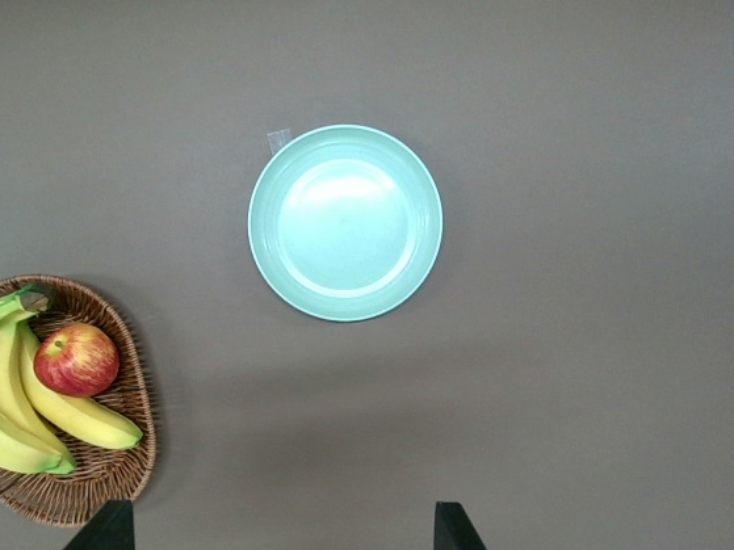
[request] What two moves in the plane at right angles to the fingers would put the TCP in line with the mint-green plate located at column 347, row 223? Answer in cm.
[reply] For the TCP to aim directly at the mint-green plate located at column 347, row 223, the required in-plane correction is 4.0 centimetres right and 13.1 centimetres up.
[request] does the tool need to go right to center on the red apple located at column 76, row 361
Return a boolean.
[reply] False
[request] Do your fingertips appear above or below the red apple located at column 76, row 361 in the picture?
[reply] In the picture, the fingertips are below the red apple located at column 76, row 361.
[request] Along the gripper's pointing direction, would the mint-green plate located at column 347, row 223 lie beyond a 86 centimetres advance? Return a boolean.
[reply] False
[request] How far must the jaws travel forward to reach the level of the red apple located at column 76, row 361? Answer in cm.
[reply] The forward distance from the fingertips along the approach axis to the red apple located at column 76, row 361 is 32.4 centimetres.
